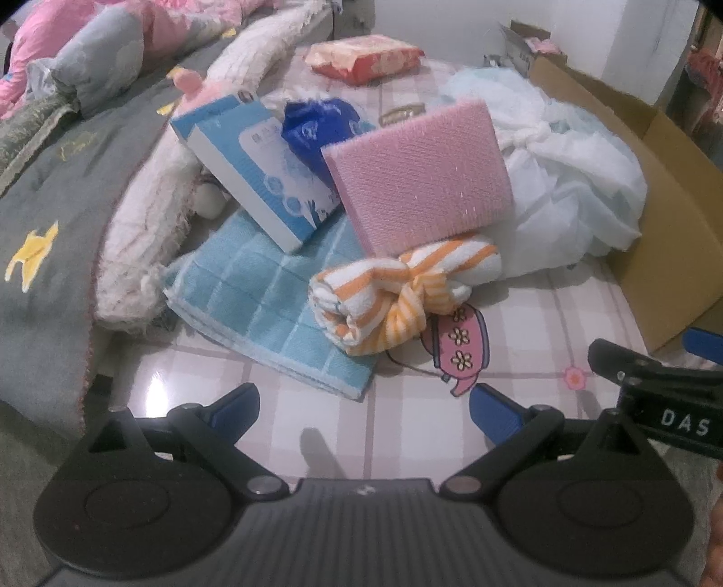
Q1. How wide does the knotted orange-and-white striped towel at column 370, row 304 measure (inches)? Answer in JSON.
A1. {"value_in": 1.7}

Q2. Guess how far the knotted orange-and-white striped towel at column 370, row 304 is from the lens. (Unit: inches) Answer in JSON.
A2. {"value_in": 6.8}

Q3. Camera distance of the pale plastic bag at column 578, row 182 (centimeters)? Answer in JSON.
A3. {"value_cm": 20.4}

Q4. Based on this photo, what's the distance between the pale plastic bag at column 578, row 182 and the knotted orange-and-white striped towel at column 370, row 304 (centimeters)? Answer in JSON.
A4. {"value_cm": 18.5}

